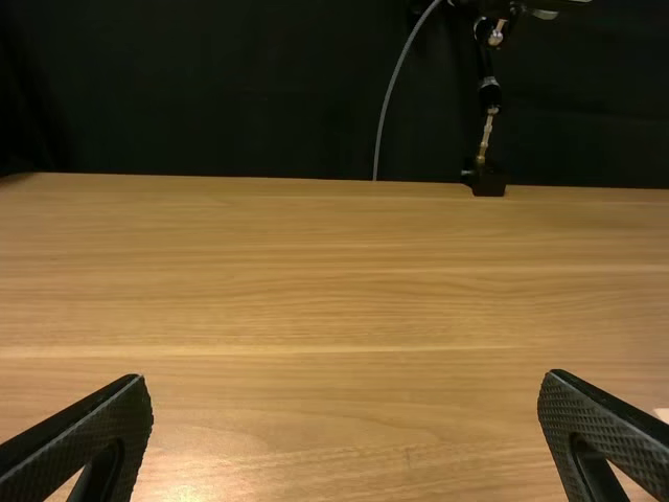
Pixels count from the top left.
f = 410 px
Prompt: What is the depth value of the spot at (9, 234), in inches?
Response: 16.9 in

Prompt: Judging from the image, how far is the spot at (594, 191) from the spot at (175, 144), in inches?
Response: 25.9 in

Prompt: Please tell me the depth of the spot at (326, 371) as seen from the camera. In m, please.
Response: 0.292 m

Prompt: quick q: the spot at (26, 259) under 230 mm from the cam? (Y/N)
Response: N

